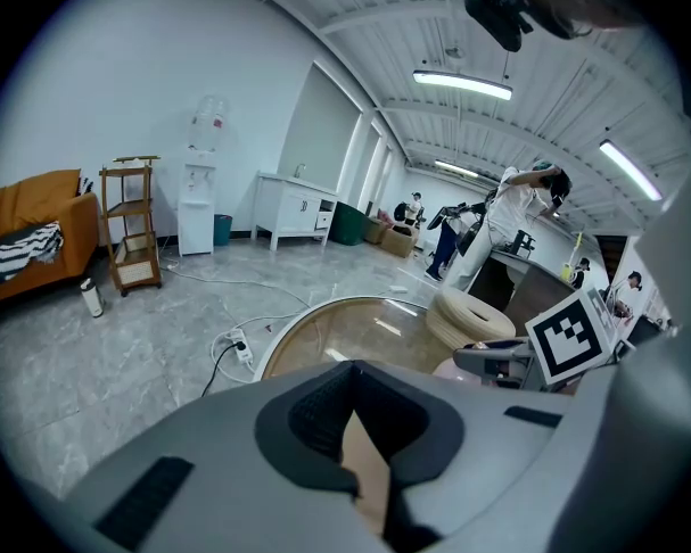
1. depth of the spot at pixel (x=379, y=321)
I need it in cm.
It's 45.2 cm away.
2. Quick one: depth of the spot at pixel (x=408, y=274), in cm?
That's 240.0 cm.
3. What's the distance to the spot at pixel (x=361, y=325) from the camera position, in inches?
I'd say 17.4 in.
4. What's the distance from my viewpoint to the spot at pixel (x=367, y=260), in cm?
That's 245.2 cm.
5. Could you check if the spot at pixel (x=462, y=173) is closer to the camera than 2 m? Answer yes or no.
No
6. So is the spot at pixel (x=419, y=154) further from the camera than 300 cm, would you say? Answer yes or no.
Yes
